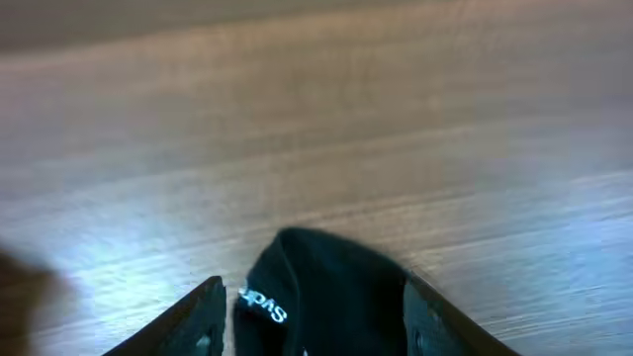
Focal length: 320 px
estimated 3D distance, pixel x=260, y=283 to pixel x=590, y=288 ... 0.18m.
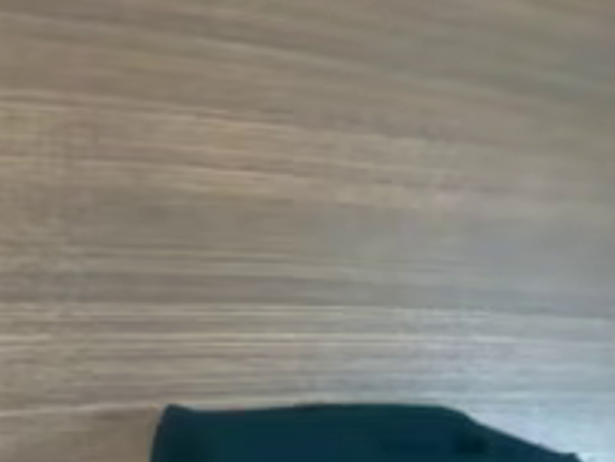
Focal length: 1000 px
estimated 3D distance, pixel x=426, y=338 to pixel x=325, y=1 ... 0.18m.
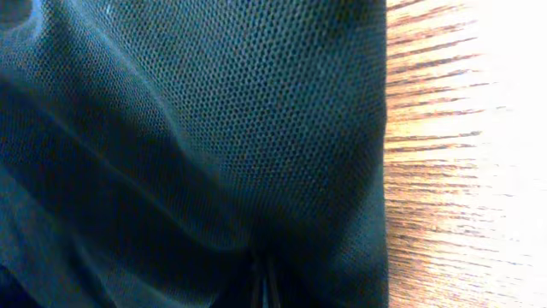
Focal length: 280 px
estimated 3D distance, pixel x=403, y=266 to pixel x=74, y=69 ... 0.12m.
